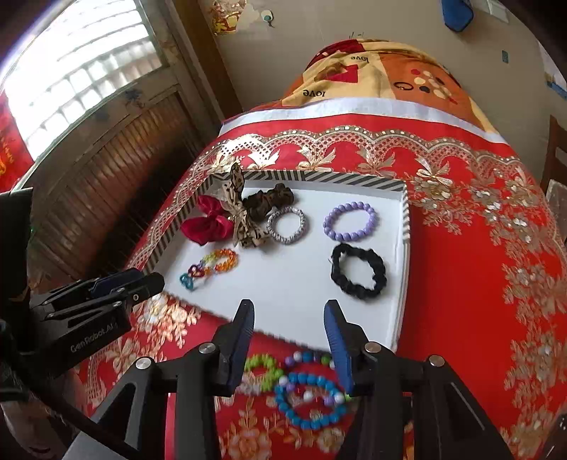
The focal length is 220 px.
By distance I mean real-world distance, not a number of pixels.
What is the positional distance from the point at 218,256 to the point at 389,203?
0.251 metres

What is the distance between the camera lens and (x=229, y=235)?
30.5 centimetres

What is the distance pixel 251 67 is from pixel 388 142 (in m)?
0.624

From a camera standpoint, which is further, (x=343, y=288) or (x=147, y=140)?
(x=147, y=140)

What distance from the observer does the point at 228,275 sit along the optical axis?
27.5 centimetres

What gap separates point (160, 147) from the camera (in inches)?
20.08

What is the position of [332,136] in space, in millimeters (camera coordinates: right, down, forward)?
(87, -214, 362)

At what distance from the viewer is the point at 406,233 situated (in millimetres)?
212

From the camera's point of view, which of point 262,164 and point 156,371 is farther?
point 262,164

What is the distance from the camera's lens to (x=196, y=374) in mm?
63

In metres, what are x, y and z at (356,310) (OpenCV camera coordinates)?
(0.073, 0.061, 0.209)

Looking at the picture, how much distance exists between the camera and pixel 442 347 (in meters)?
0.162

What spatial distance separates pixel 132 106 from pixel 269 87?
496 millimetres

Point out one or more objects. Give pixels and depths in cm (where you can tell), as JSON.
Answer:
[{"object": "silver bracelet", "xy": [287, 224]}, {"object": "purple bead bracelet", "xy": [349, 220]}, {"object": "multicolour bead chain", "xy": [207, 268]}, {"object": "patterned blanket", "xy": [372, 78], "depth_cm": 36.1}, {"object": "black scrunchie", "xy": [358, 270], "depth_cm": 23.4}, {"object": "red bow", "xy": [205, 224], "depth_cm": 30.6}]

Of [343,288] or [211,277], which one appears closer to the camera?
[343,288]

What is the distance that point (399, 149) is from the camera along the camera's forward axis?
0.321 meters

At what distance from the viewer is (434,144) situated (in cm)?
30.0

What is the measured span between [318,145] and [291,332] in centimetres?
32.4
